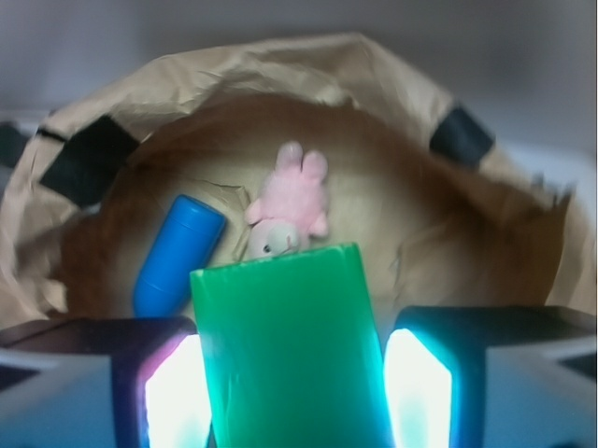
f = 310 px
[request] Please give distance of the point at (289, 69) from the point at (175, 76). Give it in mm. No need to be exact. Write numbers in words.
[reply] forty-four millimetres
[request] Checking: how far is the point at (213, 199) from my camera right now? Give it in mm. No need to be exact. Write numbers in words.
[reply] two hundred five millimetres
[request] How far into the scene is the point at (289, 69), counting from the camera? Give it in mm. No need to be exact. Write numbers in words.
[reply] one hundred twenty-one millimetres
